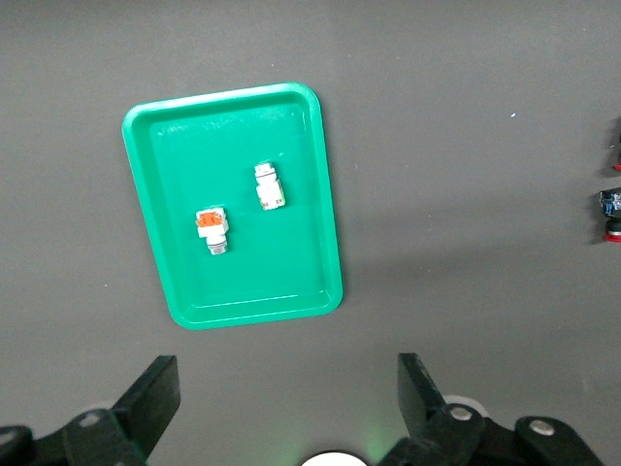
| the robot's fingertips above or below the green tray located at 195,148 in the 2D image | below |
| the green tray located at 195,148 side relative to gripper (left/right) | left |
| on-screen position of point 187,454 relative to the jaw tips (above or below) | below |
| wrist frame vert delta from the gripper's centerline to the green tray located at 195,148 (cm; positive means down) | -15.5 |
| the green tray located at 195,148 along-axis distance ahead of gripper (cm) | 37.7 |
